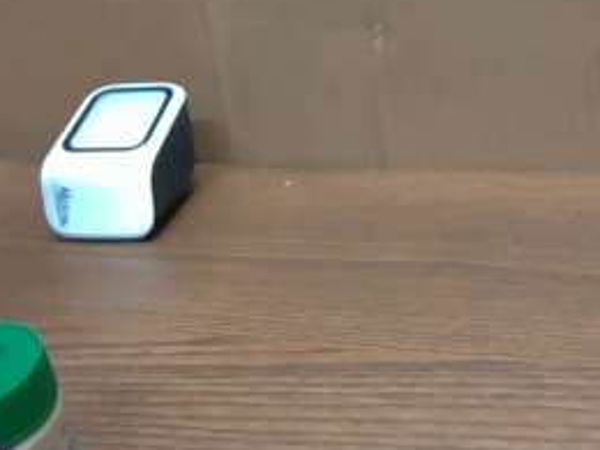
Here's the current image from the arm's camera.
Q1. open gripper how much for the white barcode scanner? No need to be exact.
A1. 11 centimeters

